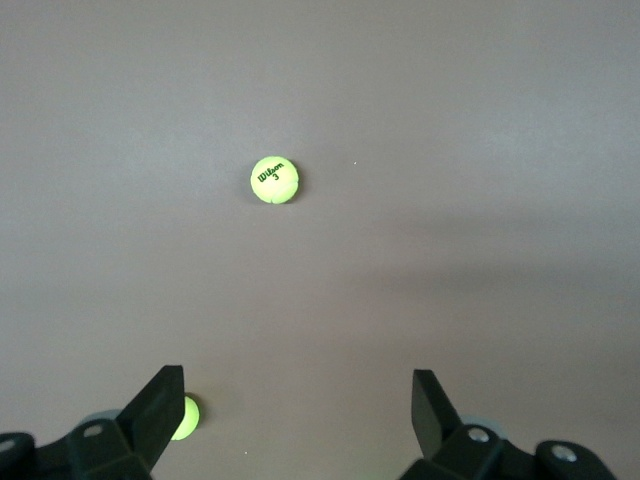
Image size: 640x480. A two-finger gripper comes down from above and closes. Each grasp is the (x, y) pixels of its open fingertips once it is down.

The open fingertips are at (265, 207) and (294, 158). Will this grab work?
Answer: Yes

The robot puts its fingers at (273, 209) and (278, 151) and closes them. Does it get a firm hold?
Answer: Yes

